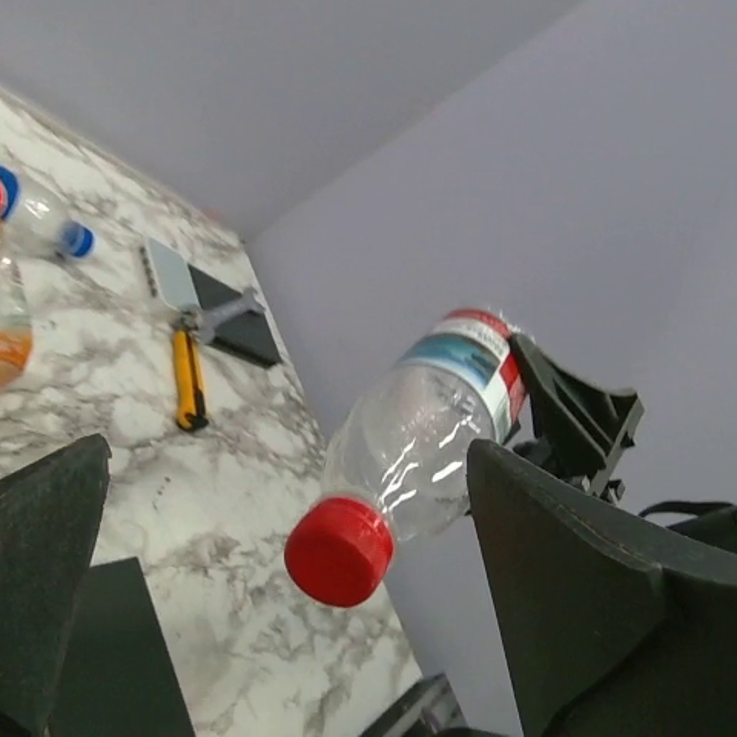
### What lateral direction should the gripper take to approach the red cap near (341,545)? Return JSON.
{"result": "right"}

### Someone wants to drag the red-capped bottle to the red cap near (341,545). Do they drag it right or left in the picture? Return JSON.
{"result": "left"}

